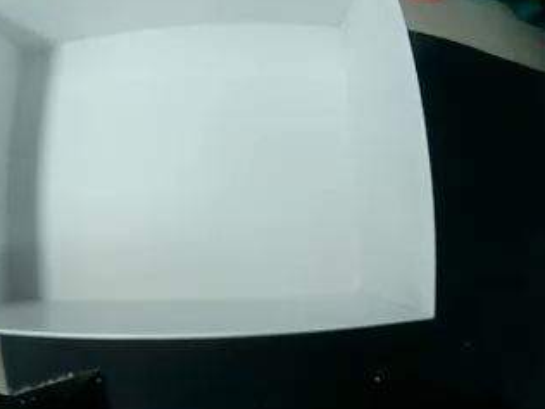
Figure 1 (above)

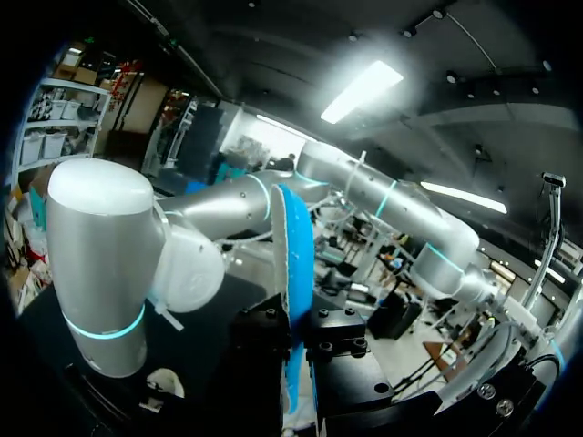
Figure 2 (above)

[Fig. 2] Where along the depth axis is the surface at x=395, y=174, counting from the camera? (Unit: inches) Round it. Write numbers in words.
One hundred eighty-three inches
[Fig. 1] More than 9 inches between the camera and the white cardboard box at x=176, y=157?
Yes
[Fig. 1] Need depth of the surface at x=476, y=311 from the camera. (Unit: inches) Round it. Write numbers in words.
Fourteen inches
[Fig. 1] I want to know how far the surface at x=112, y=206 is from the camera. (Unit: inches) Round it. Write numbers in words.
Thirteen inches
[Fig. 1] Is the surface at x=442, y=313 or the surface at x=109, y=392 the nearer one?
The surface at x=109, y=392
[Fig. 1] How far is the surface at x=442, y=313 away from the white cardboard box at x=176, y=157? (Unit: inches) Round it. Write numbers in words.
Thirteen inches
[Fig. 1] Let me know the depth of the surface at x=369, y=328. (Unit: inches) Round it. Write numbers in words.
Fourteen inches
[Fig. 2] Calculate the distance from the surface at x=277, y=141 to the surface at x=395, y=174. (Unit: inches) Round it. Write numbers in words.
One hundred twenty-eight inches
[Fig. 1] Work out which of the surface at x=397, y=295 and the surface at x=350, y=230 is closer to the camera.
The surface at x=397, y=295
